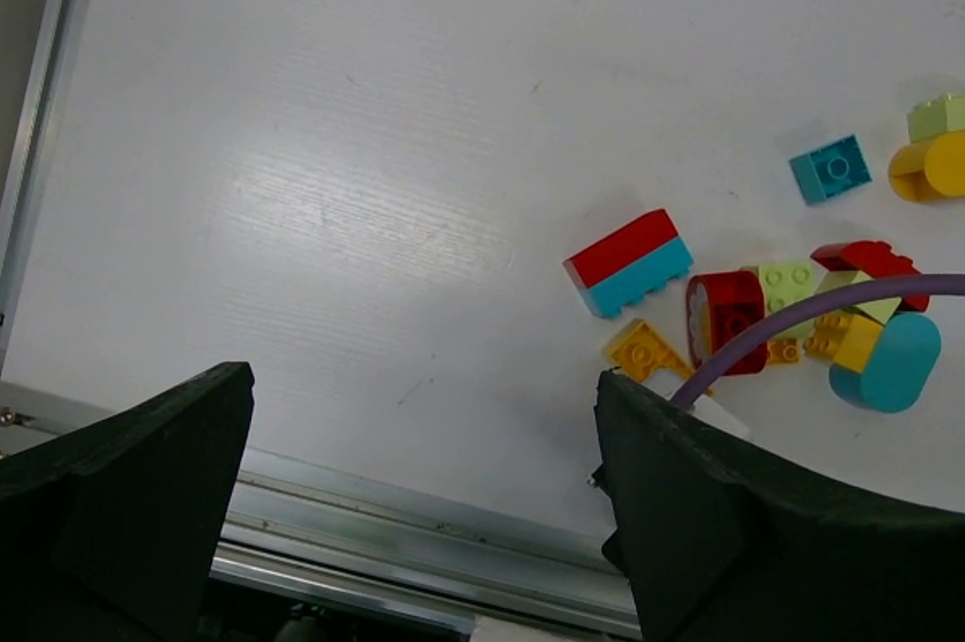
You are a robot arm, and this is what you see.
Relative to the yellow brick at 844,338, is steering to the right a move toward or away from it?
toward
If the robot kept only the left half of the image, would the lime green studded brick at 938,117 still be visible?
no
